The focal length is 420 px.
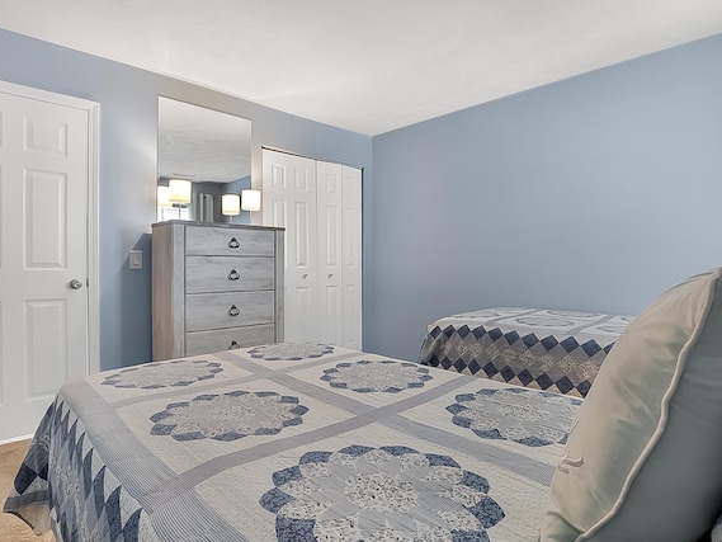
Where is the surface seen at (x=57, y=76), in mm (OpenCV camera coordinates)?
(-1962, -1255, 2670)

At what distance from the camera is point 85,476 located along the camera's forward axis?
0.88 m

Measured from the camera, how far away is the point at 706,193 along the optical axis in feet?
8.90

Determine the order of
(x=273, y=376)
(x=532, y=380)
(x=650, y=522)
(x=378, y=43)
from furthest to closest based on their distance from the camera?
(x=378, y=43), (x=532, y=380), (x=273, y=376), (x=650, y=522)

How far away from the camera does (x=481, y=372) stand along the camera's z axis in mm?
2457

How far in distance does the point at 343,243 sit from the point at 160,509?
3.85 meters

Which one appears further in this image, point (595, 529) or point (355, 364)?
point (355, 364)

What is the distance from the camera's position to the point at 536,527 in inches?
24.2

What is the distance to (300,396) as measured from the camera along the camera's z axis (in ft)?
3.96

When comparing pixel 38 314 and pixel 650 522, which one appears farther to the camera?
pixel 38 314

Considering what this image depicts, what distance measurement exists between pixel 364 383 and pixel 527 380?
1.36 metres

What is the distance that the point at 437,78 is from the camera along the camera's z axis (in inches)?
127

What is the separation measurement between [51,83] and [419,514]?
3.29 meters

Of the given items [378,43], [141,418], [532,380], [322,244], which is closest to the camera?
[141,418]

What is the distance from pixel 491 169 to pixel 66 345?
3.55 metres

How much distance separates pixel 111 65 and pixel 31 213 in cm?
115

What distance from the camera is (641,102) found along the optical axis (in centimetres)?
295

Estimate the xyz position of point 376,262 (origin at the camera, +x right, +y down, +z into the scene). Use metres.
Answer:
(0.17, -0.10, 4.71)

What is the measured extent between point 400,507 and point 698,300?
20.0 inches

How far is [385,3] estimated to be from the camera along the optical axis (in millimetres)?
2279

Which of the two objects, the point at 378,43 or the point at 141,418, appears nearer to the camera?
the point at 141,418

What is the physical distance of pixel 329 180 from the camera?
14.1 ft

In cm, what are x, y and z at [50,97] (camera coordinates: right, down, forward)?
(-197, -110, 262)
